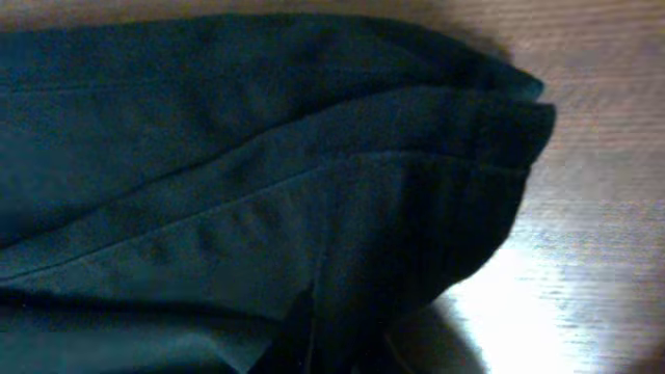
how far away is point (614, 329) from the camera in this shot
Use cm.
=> 9.2 centimeters
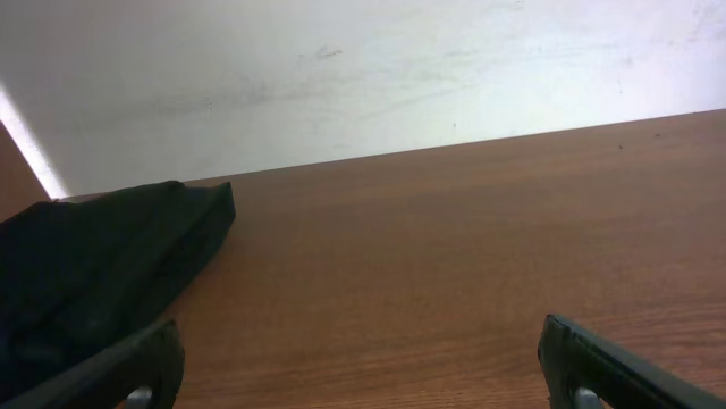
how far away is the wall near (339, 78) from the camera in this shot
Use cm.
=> 56.6 centimeters
